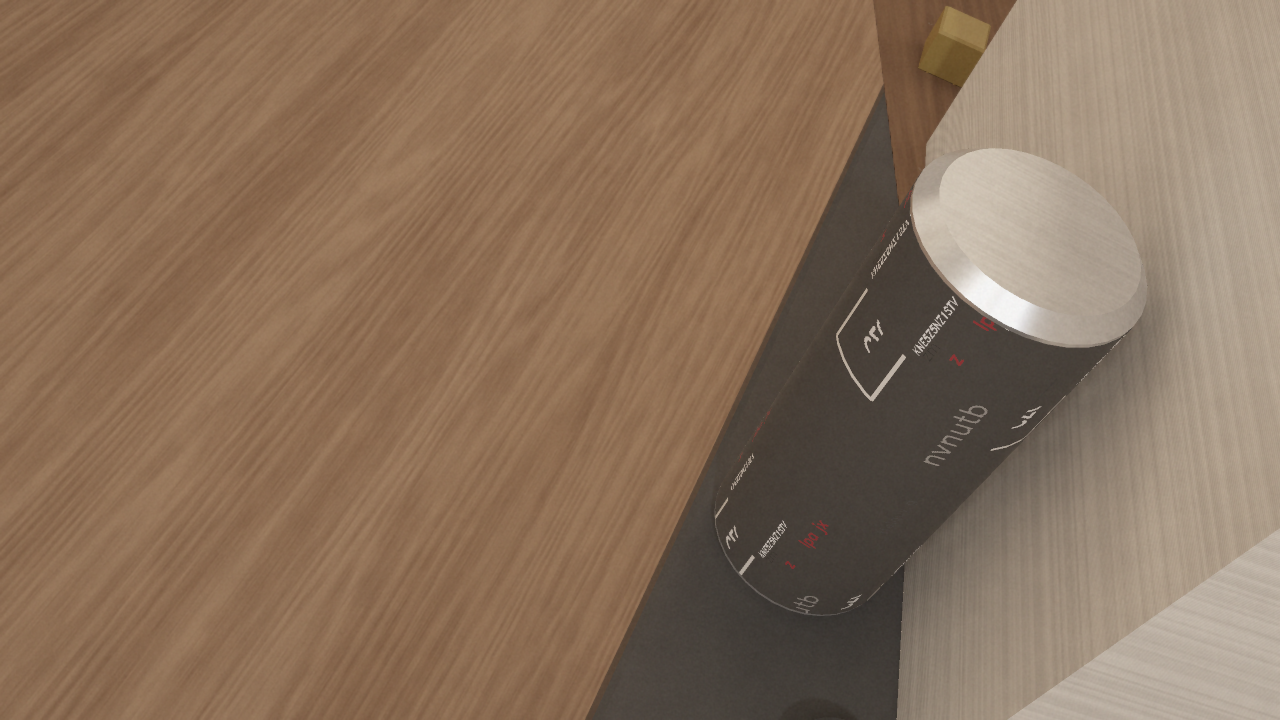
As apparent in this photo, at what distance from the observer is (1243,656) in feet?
0.758

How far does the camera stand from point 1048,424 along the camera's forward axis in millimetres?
294

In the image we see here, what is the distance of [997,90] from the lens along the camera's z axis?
413 mm

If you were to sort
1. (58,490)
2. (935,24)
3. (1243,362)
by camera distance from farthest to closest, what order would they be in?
(58,490), (935,24), (1243,362)

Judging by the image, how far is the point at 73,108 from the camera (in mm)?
1442

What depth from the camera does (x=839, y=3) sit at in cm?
200.9

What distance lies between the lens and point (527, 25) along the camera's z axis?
5.769 ft

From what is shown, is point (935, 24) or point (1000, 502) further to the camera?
point (935, 24)

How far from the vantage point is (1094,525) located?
258 mm

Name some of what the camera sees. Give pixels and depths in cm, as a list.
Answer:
- cube (954, 46): 49.1 cm

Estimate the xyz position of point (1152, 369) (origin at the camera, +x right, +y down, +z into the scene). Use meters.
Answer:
(0.107, 0.002, 0.255)

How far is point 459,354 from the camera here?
138.8 cm

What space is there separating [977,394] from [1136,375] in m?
0.038

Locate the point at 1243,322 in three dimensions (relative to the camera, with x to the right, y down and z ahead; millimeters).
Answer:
(112, -7, 228)

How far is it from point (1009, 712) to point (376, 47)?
152.7 centimetres

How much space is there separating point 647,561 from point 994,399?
1067 mm

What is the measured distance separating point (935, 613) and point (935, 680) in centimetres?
2.0

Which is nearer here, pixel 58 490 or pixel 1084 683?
pixel 1084 683
